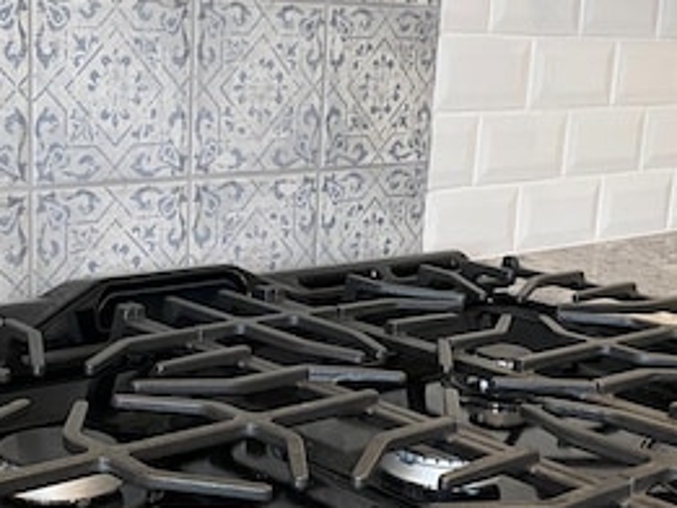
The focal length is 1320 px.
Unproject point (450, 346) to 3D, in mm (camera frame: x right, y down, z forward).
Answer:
(82, 68, 978)

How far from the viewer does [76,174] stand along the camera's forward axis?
107 cm

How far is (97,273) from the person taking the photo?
1.10 m

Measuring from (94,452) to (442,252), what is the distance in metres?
0.76

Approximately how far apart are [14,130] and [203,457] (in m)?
0.37

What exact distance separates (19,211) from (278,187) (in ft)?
0.89

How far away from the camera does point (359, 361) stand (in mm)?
927

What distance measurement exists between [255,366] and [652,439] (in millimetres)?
277

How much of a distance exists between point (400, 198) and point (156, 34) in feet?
1.15

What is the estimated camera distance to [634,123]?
1.62 meters

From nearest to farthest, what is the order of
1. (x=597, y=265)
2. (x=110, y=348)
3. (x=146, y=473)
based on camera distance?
(x=146, y=473)
(x=110, y=348)
(x=597, y=265)

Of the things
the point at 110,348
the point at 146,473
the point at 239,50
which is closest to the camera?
the point at 146,473

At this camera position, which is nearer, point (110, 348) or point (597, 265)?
point (110, 348)

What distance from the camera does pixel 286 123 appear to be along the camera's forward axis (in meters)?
1.22

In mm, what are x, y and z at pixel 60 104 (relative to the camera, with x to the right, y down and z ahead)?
(-221, -118, 1050)

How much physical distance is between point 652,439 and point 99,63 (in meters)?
0.54

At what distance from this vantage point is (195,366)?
876 millimetres

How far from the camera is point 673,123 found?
168 centimetres

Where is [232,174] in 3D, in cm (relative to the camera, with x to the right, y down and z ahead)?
(-10, -7, 119)

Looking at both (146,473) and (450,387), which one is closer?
(146,473)

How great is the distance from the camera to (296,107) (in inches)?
48.5

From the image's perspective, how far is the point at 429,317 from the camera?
1086 millimetres
